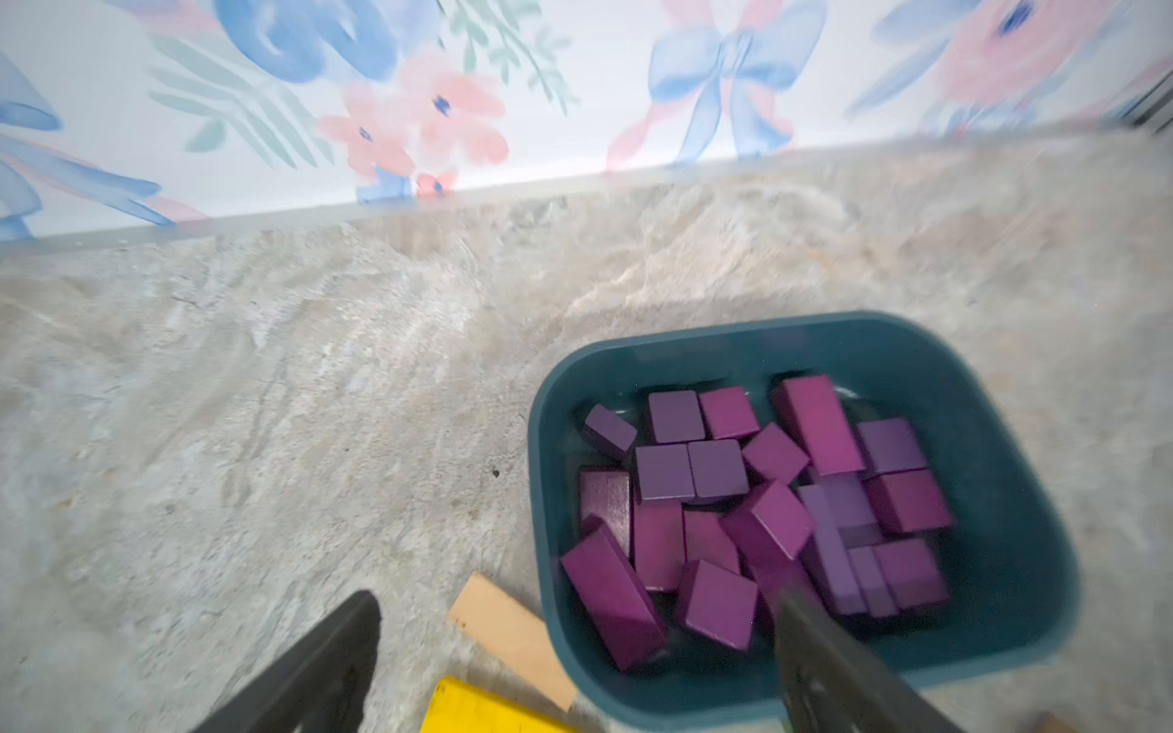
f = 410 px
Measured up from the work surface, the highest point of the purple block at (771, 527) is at 44 mm.
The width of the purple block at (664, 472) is 31 mm.
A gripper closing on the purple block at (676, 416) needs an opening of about 30 mm.
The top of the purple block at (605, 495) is 26 mm above the work surface.
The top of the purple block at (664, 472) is 32 mm above the work surface.
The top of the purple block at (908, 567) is 31 mm above the work surface.
